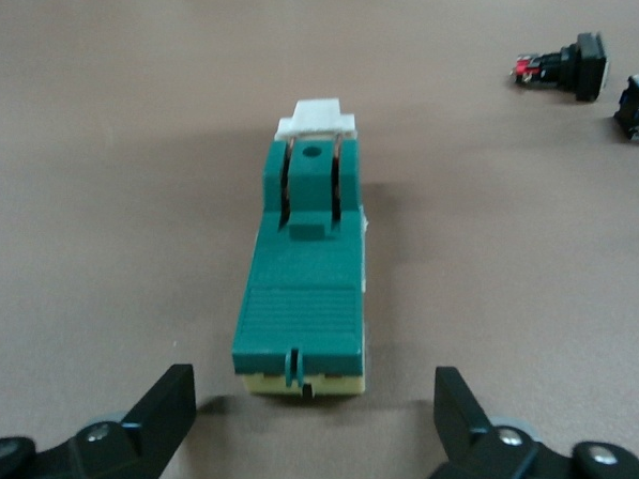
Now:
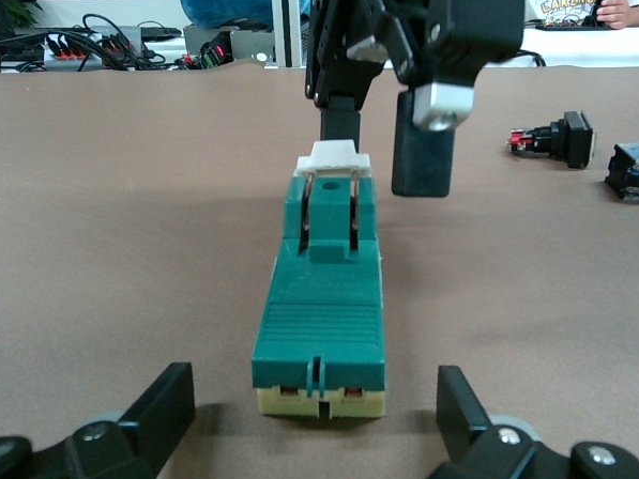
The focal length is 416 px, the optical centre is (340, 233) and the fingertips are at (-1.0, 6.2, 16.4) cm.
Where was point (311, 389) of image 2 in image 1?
[291, 379]
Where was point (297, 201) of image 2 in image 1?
[276, 172]
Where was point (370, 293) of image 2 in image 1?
[350, 275]
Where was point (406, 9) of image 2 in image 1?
out of view
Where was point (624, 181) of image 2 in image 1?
[634, 119]
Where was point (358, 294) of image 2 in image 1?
[337, 276]
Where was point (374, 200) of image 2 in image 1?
[357, 167]
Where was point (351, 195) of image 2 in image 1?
[334, 158]
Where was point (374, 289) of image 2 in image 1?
[354, 270]
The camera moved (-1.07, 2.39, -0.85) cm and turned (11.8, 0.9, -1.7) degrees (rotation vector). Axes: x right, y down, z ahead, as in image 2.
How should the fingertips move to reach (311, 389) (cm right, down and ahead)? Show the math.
Same point in image 1: (291, 379)
Lens distortion: small
Without the rotation = (291, 379) rotated by (-11.8, -0.9, 1.7) degrees = (273, 483)
Shift in y = 483 − 389 = 94 px
Pixels from centre = 483 − 233 = 250 px
Depth = (focal length × move down − pixels from centre × move ahead) ÷ shift = (416 × 2.39 − 250 × (-0.85)) ÷ 94 = (994.24 − (-212.5)) ÷ 94 = 1206.74 ÷ 94 = 12.8 cm
Right of the camera = (x − centre x) × depth ÷ focal length = (311 − 340) × 12.8 ÷ 416 = -0.9 cm
Down from the camera = (y − centre y) × depth ÷ focal length = (389 − 233) × 12.8 ÷ 416 = 4.8 cm
From the fingertips = (right, down, depth) − fingertips = (-0.9, 4.8, 12.8) − (-1.0, 6.2, 16.4) = (0.1, -1.4, -3.6) cm
Is that point where the fingertips would close? maybe
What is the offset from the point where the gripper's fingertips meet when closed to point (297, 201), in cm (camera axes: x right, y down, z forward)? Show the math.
Same point in image 1: (276, 172)
Lens distortion: small
Without the rotation = (276, 172) rotated by (-11.8, -0.9, 1.7) degrees = (270, 256)
Shift in y = 256 − 201 = 55 px
Pixels from centre = 256 − 233 = 23 px
Depth = (focal length × move down − pixels from centre × move ahead) ÷ shift = (416 × 2.39 − 23 × (-0.85)) ÷ 55 = (994.24 − (-19.55)) ÷ 55 = 1013.79 ÷ 55 = 18.4 cm
Right of the camera = (x − centre x) × depth ÷ focal length = (297 − 340) × 18.4 ÷ 416 = -1.9 cm
Down from the camera = (y − centre y) × depth ÷ focal length = (201 − 233) × 18.4 ÷ 416 = -1.4 cm
From the fingertips = (right, down, depth) − fingertips = (-1.9, -1.4, 18.4) − (-1.0, 6.2, 16.4) = (-0.9, -7.6, 2.0) cm
Is that point where the fingertips would close? no
